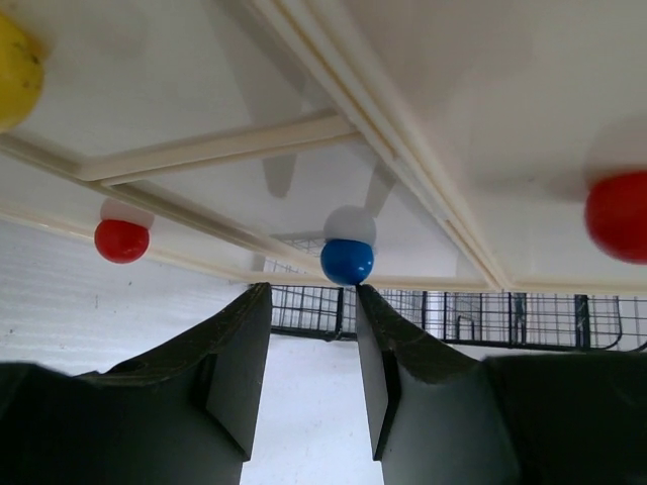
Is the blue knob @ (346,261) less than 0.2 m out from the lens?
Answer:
yes
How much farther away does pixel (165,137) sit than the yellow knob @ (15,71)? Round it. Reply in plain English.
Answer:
Pixel (165,137) sits 0.02 m further back.
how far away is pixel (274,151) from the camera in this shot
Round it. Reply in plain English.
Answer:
About 0.07 m.
